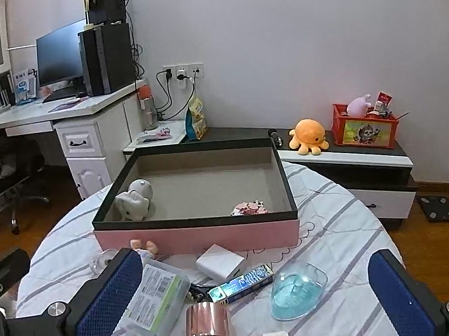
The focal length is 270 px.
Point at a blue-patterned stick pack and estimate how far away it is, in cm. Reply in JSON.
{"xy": [243, 284], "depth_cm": 29.5}
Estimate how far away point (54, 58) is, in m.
1.30
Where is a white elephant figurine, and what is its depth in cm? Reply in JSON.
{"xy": [132, 204], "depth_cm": 37.8}
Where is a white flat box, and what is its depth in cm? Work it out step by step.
Pixel: (219, 262)
Endpoints: (207, 276), (233, 252)
Apparent size = √((233 − 207)² + (276 − 252)²) = 35 px
Actual size ≈ 4.4 cm
Depth = focal length × actual size ÷ apparent size = 270 × 4.4 ÷ 35 = 33.9 cm
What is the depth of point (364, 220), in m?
0.39
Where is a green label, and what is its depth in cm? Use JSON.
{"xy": [159, 297], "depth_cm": 24.9}
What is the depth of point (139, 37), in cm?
136.1
